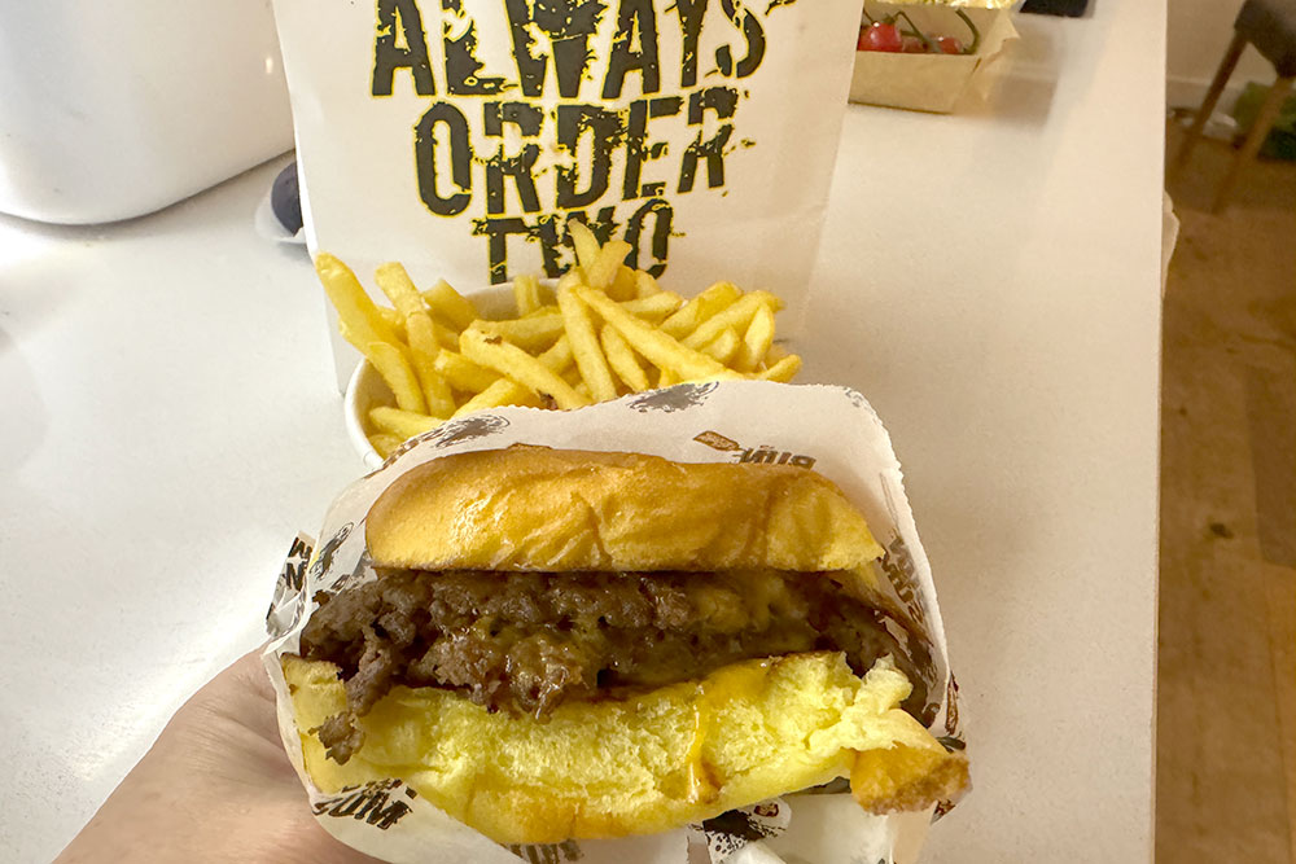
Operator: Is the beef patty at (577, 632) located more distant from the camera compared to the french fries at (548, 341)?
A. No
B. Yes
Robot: A
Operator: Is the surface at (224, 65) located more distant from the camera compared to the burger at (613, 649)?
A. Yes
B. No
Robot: A
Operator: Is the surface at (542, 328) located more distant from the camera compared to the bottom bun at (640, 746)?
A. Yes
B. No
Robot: A
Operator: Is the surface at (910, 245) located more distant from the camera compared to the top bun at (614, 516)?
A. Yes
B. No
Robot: A
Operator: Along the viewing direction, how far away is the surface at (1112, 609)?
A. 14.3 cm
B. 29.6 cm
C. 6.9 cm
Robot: B
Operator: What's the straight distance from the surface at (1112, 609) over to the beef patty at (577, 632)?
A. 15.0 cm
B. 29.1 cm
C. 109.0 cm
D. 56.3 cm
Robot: A
